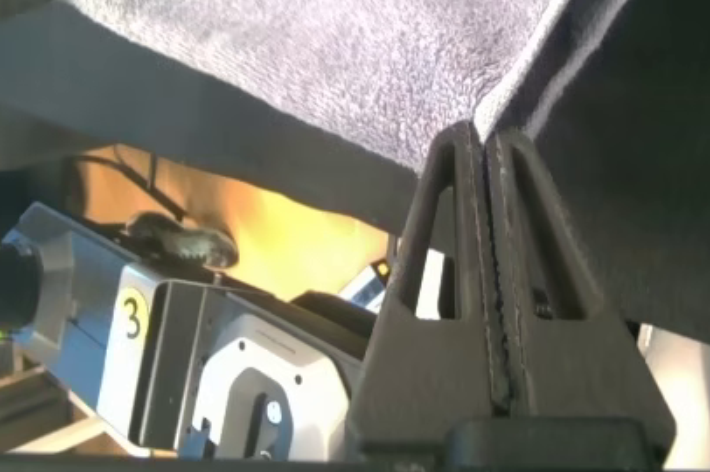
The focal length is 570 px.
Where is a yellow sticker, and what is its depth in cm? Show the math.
Location: (130, 299)
Edge pixels: (132, 287), (132, 340)
Apparent size = 340 - 287 = 53 px
True size ≈ 4.3 cm
Distance from the camera = focal length × true size / apparent size = 570 × 4.3 / 53 = 46.2 cm
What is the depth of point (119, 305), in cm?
49.1
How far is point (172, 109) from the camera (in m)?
0.483
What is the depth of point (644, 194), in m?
0.264
